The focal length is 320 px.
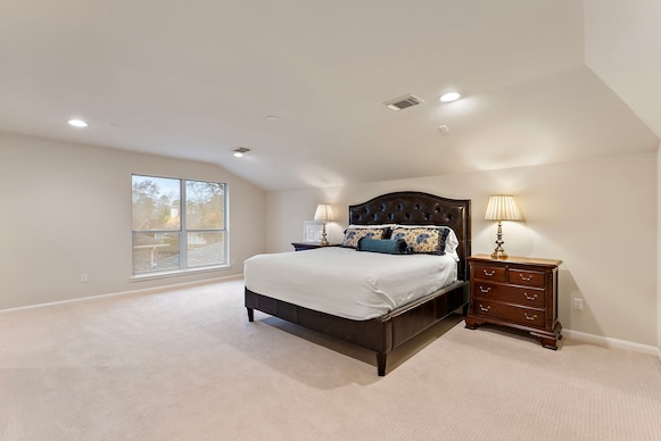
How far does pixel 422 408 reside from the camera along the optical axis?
6.84 ft

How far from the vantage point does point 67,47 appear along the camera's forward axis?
2140 millimetres

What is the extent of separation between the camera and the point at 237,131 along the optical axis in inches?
158

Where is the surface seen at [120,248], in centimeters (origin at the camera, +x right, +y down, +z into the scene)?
(-333, 44, 503)

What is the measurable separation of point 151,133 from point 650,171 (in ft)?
17.7

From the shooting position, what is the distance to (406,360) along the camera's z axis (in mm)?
2779

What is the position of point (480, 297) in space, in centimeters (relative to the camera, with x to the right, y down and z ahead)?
(162, 83, 347)

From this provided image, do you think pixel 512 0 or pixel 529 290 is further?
pixel 529 290

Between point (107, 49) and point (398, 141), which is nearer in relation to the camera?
point (107, 49)

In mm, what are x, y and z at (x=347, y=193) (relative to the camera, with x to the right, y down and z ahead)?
(294, -461, 5576)

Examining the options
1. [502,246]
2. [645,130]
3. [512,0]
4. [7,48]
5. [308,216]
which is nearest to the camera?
[512,0]

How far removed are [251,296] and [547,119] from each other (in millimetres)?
3475

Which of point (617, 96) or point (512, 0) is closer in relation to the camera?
point (512, 0)

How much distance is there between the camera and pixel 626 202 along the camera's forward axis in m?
3.07

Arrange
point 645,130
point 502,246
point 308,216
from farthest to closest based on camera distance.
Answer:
1. point 308,216
2. point 502,246
3. point 645,130

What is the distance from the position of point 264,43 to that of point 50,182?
13.8 ft

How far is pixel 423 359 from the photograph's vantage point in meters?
2.80

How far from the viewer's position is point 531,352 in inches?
115

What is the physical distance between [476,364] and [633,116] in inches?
93.7

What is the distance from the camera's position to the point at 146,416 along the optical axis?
1.98 metres

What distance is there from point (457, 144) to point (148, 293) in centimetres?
500

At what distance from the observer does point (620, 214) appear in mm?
3093

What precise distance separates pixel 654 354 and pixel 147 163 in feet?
22.2
